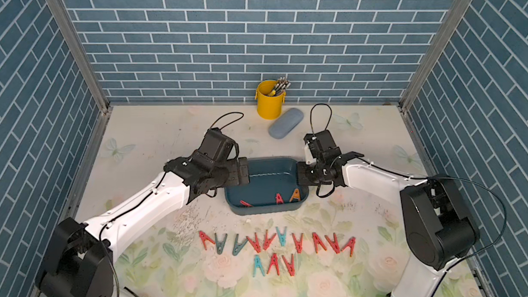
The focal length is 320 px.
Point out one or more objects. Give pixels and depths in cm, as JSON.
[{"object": "yellow metal bucket", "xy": [269, 104], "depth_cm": 114.2}, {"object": "pens in bucket", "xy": [282, 84], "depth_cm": 105.9}]
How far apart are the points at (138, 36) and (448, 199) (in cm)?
95.7
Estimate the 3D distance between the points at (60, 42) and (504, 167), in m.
1.307
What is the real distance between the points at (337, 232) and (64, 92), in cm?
94.4
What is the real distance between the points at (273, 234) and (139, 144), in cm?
55.3
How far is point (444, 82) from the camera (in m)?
1.042
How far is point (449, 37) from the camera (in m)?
1.017
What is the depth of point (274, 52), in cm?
108.8
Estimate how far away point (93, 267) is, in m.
0.411
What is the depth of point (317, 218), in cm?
94.0
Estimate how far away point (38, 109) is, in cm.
87.2
